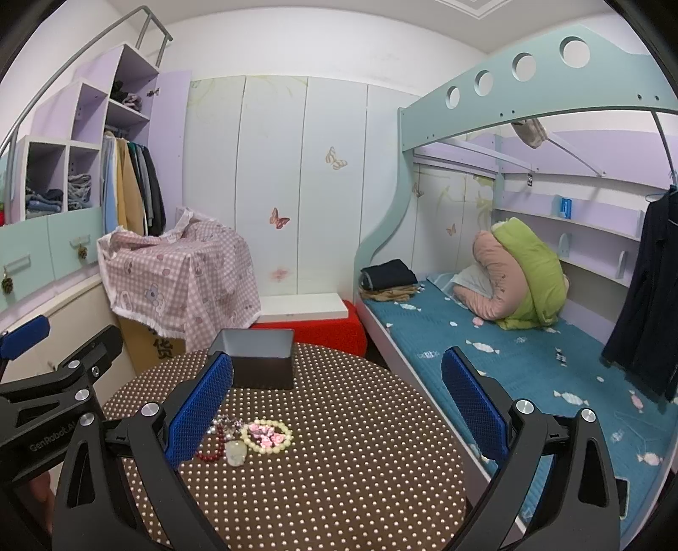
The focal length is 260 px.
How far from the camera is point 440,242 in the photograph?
1830 millimetres

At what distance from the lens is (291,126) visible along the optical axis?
142.2cm

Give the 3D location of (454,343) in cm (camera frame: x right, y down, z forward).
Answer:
(54.9, 28.2, 108.8)

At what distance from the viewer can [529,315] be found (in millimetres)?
1132

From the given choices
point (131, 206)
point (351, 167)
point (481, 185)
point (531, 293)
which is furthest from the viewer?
point (481, 185)

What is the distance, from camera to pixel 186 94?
3.750ft

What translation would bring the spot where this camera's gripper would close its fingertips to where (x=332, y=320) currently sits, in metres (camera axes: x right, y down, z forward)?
(-0.009, 0.180, 1.360)

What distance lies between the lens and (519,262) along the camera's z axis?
117.3 cm

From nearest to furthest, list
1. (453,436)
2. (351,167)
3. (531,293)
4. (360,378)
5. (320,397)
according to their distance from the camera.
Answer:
(453,436) → (320,397) → (360,378) → (531,293) → (351,167)

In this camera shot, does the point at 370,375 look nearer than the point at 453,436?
No

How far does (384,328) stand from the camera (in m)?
1.294

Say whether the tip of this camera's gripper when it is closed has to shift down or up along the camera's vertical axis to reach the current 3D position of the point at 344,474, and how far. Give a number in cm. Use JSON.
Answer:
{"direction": "down", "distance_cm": 19.9}

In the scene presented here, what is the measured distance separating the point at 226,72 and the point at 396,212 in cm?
152.3

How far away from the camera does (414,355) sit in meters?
1.009

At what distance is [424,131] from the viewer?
4.010 feet

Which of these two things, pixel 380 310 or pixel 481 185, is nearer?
pixel 380 310

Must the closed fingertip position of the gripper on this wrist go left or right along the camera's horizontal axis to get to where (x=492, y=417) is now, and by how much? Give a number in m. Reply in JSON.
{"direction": "right", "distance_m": 0.051}

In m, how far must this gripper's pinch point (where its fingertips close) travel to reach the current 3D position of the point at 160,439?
0.092

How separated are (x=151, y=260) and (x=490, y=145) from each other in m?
2.359

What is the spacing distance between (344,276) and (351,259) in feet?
0.419

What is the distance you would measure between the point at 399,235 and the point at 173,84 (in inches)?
73.94

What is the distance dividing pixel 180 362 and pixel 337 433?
351mm

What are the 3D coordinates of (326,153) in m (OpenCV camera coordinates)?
(-0.046, -0.813, 1.517)

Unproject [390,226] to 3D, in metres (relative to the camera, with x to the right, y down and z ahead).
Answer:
(0.380, -0.376, 1.709)

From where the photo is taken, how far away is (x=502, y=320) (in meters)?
1.224

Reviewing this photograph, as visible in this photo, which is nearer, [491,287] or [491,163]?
[491,287]

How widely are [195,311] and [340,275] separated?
42.96 inches
